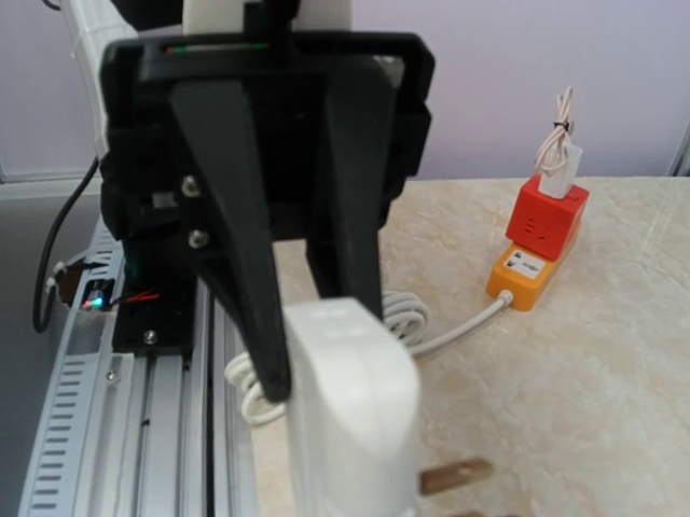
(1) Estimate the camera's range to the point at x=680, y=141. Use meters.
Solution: Roughly 0.786 meters.
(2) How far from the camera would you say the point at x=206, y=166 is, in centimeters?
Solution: Roughly 12.4 centimeters.
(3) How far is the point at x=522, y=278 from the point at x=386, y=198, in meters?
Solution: Roughly 0.358 meters.
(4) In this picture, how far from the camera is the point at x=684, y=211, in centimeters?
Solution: Roughly 68.8 centimeters.
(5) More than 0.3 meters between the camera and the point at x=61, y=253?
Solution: Yes.
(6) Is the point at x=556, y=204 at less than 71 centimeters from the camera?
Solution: Yes.
